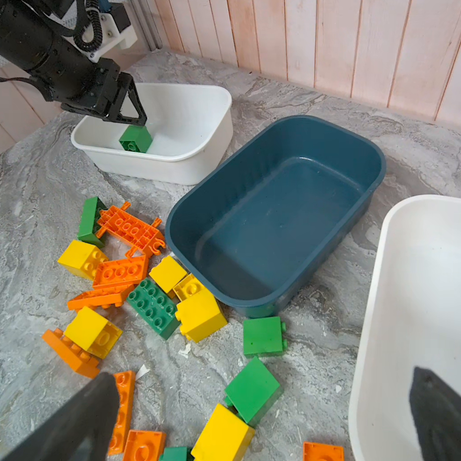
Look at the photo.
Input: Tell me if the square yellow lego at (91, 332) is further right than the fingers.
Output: No.
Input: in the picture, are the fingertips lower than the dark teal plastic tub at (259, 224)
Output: Yes.
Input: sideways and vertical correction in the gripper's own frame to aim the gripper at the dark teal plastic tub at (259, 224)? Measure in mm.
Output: 2 to the right and 97 down
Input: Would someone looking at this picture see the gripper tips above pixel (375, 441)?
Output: Yes.
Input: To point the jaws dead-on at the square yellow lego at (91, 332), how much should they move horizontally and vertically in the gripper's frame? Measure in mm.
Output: 171 to the left and 154 down
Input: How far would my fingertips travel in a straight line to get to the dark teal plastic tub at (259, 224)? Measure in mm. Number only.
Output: 297
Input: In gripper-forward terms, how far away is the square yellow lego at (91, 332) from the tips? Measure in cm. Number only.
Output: 16.7
